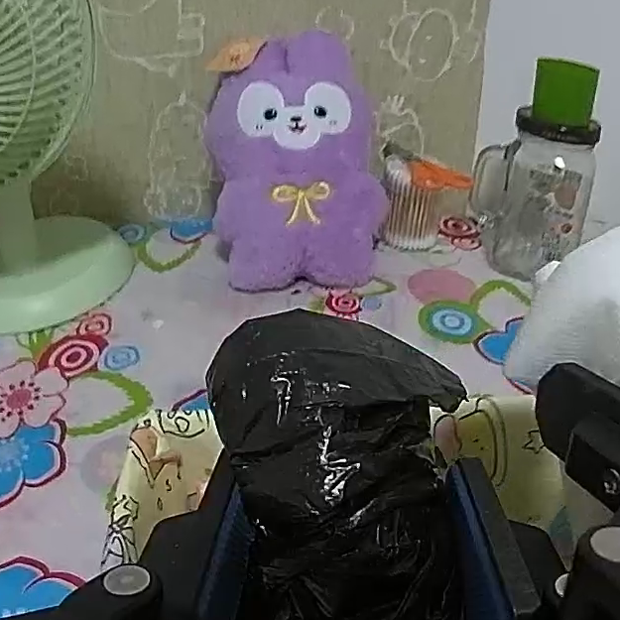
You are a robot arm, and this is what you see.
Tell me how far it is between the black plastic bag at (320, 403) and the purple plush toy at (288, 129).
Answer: The 3D distance between the black plastic bag at (320, 403) and the purple plush toy at (288, 129) comes to 0.388 m.
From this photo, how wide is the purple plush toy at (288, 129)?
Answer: The true width of the purple plush toy at (288, 129) is 0.120 m.
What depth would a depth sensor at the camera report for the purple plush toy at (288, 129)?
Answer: The picture puts the purple plush toy at (288, 129) at a depth of 0.458 m.
